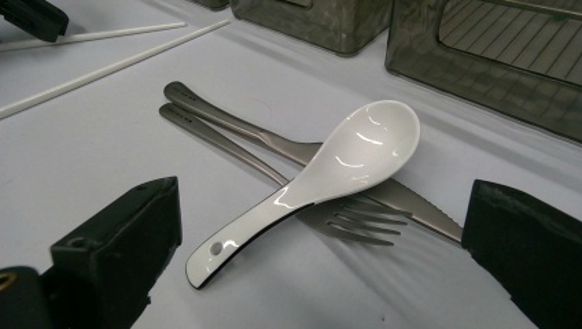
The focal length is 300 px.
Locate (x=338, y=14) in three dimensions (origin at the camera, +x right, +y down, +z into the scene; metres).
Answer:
(0.034, -0.107, 0.211)

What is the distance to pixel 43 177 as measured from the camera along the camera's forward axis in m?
0.20

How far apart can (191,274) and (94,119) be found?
0.16 metres

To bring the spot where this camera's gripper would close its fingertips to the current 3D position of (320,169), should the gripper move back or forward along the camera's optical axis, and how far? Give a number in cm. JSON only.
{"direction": "forward", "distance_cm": 3.8}

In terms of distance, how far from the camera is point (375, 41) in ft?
0.79

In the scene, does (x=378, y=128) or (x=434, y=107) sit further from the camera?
(x=434, y=107)

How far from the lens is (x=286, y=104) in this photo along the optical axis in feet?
0.68

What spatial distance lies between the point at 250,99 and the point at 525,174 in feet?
0.56

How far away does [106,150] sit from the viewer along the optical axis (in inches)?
8.10

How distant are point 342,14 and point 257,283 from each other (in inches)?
7.23

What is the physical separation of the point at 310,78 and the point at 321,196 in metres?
0.11

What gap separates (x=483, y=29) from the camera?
23.1 centimetres

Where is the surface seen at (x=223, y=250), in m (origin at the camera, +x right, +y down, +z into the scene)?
(-0.032, 0.040, 0.140)

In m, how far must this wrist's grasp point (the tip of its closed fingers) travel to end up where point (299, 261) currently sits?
0.05

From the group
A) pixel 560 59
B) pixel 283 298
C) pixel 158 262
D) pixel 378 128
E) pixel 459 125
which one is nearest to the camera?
pixel 158 262

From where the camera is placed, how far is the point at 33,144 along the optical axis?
0.728ft

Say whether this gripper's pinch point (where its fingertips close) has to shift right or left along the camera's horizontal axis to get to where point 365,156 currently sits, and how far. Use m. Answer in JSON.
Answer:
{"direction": "right", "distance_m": 0.028}

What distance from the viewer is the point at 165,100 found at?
0.23 meters

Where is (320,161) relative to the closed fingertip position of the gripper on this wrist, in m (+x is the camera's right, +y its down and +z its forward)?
(0.007, -0.008, 0.041)

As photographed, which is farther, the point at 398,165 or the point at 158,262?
the point at 398,165

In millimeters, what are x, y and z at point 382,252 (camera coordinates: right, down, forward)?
(41, 40, 135)

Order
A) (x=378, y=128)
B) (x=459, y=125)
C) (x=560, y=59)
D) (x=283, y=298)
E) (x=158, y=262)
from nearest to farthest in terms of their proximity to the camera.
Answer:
(x=158, y=262)
(x=283, y=298)
(x=378, y=128)
(x=459, y=125)
(x=560, y=59)

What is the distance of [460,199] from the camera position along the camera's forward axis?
146 millimetres

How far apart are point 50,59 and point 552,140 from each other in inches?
16.75

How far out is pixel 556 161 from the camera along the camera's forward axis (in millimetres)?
153

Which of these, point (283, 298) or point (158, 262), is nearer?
point (158, 262)

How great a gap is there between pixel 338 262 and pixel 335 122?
0.296ft
